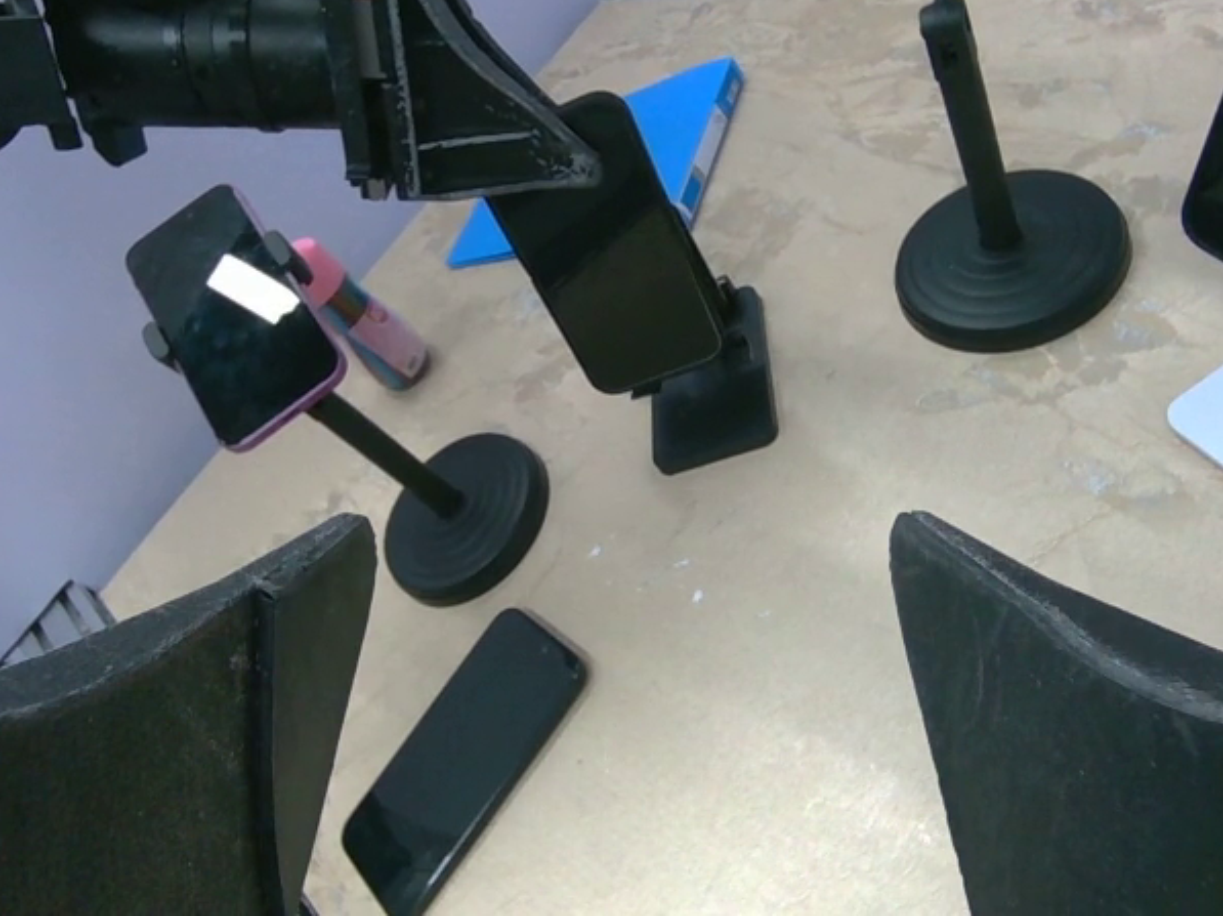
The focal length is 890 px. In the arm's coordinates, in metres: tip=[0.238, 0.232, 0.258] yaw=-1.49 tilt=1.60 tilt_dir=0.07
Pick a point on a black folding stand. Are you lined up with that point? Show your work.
Black folding stand: pixel (470, 505)
Spot straight below the gripper: (965, 877)
Gap right in the image ≈ -0.230 m
Gap up in the image ≈ 0.224 m
Image right, in the arm's axes = (cos(yaw), sin(yaw)) = (cos(-1.49), sin(-1.49)) = (0.081, -0.997)
Image up, in the arm's axes = (-sin(yaw), cos(yaw)) = (0.997, 0.081)
Move = gap right * image right + gap up * image up = -0.230 * (0.081, -0.997) + 0.224 * (0.997, 0.081) = (0.205, 0.247) m
New position = tip + move = (0.238, 0.232) + (0.205, 0.247) = (0.443, 0.479) m
Length of the move = sqrt(0.205^2 + 0.247^2) = 0.321 m
Lined up (within 0.02 m)? 0.321 >= 0.02, so no
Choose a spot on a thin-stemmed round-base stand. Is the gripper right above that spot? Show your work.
Thin-stemmed round-base stand: pixel (990, 300)
Spot straight below the gripper: (965, 877)
Gap right in the image ≈ 0.074 m
Gap up in the image ≈ 0.245 m
Image right, in the arm's axes = (cos(yaw), sin(yaw)) = (cos(-1.49), sin(-1.49)) = (0.081, -0.997)
Image up, in the arm's axes = (-sin(yaw), cos(yaw)) = (0.997, 0.081)
Move = gap right * image right + gap up * image up = 0.074 * (0.081, -0.997) + 0.245 * (0.997, 0.081) = (0.250, -0.054) m
New position = tip + move = (0.238, 0.232) + (0.250, -0.054) = (0.488, 0.178) m
Length of the move = sqrt(0.250^2 + (-0.054)^2) = 0.256 m
Lined up (within 0.02 m)? 0.256 >= 0.02, so no
